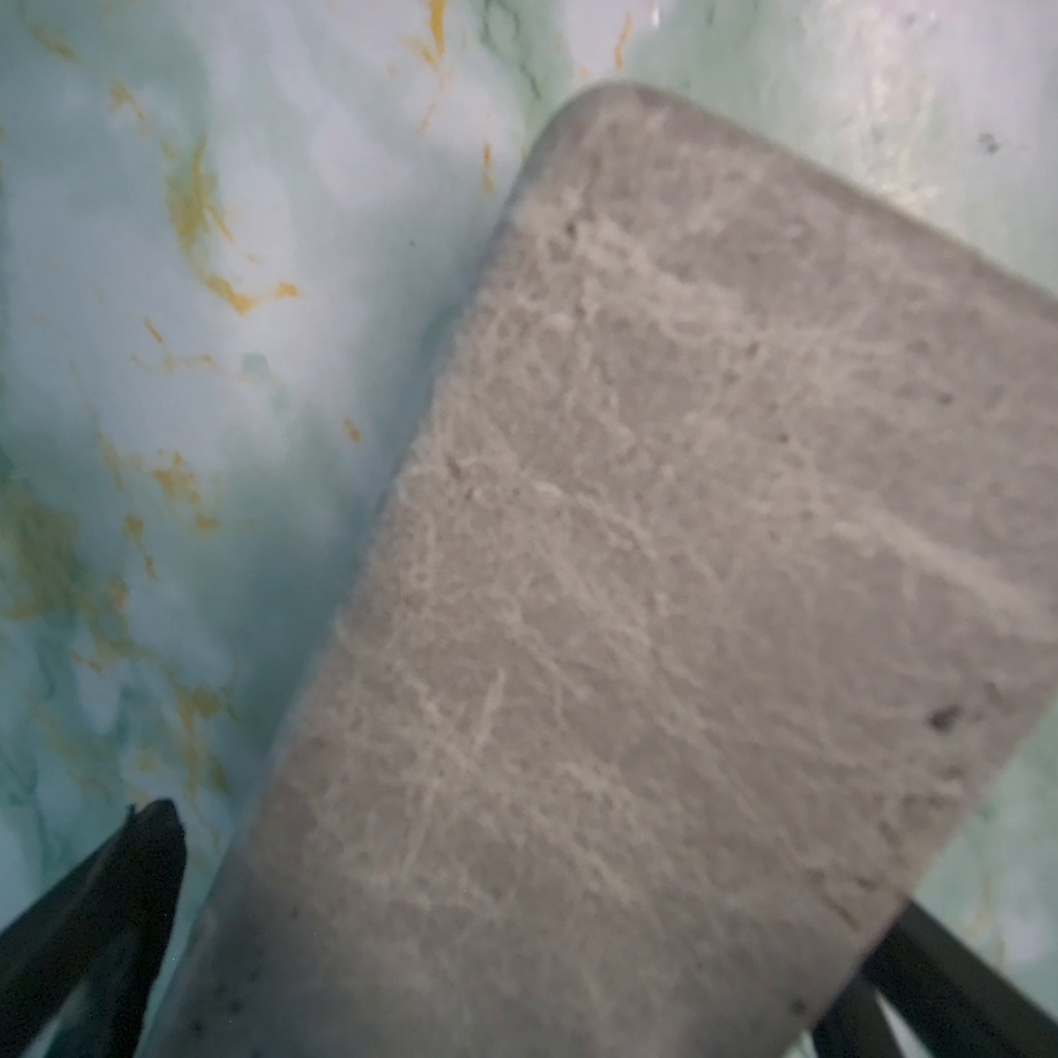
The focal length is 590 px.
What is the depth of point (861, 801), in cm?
5.5
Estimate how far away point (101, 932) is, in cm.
7.5
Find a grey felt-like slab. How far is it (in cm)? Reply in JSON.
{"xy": [797, 487], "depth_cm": 5.2}
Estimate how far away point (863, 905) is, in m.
0.06
